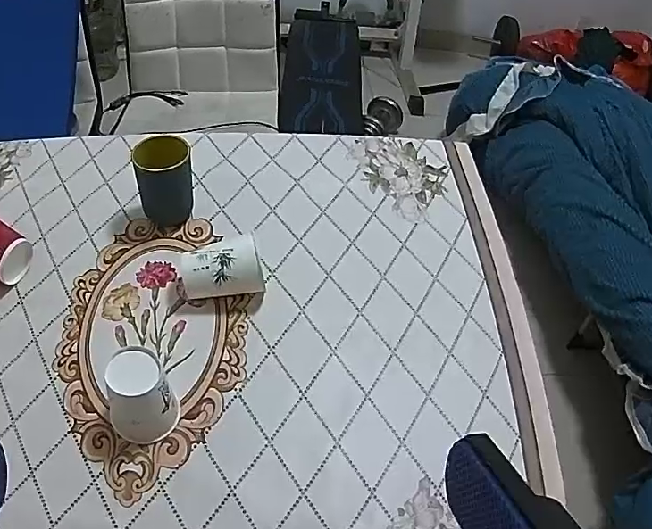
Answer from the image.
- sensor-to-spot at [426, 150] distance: 81 cm.
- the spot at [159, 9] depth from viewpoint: 120 cm.
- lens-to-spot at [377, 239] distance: 69 cm.
